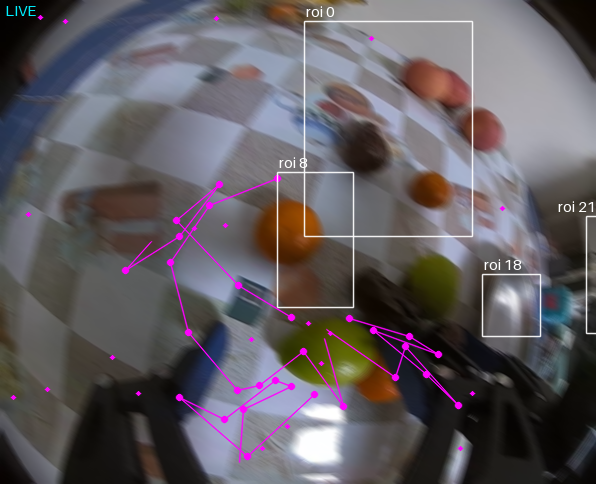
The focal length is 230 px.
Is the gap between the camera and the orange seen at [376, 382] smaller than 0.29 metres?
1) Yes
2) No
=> 1
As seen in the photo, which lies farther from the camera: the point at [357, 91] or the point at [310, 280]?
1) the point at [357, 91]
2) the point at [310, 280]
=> 1
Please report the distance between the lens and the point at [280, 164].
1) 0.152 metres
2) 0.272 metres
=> 1
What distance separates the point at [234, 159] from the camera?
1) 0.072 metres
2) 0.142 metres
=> 2
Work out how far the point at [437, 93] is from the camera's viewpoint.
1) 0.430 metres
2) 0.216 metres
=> 2
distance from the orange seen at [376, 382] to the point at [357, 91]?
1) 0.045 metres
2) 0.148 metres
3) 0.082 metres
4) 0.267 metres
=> 4
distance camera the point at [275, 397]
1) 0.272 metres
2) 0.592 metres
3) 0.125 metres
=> 3
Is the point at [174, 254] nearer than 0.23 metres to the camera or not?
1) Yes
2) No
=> 1
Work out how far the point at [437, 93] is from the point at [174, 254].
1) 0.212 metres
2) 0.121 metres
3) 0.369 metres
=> 3
